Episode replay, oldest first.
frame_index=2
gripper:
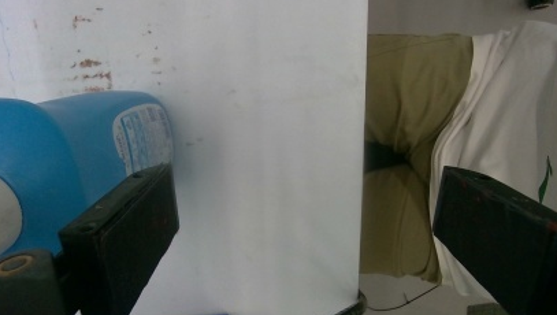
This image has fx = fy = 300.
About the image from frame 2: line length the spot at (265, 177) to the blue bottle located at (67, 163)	18.6 centimeters.
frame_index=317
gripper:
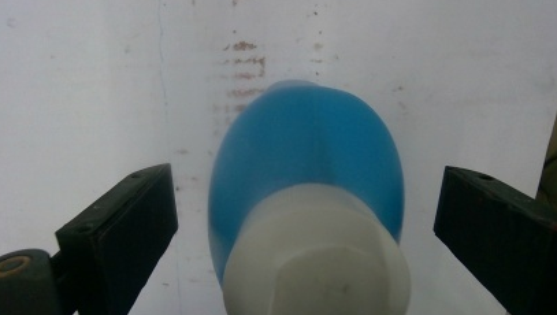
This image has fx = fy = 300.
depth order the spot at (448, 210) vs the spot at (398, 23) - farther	The spot at (398, 23).
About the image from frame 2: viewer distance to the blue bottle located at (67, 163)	10.1 centimeters.
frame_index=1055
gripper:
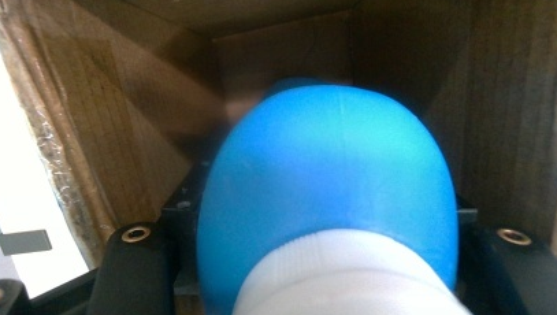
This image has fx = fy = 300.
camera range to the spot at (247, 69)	20.1 centimeters.
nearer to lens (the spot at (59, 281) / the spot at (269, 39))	The spot at (269, 39).
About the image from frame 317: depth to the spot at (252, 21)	21.0 centimeters.
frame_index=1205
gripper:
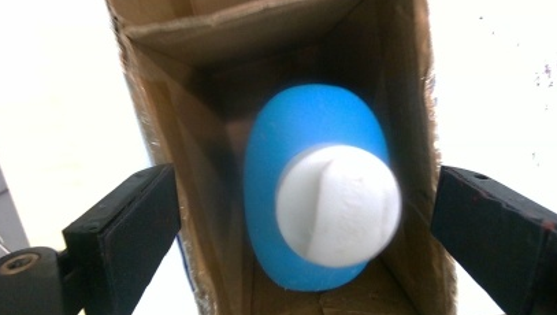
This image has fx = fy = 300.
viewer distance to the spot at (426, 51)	11.0 centimeters.
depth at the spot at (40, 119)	26.3 centimeters.
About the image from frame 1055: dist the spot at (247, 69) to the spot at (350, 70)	7.0 centimeters.
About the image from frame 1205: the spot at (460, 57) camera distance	26.0 centimeters.
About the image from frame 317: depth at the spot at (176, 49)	21.5 centimeters.
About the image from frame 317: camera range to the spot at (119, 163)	23.7 centimeters.
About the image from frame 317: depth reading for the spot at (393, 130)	22.8 centimeters.
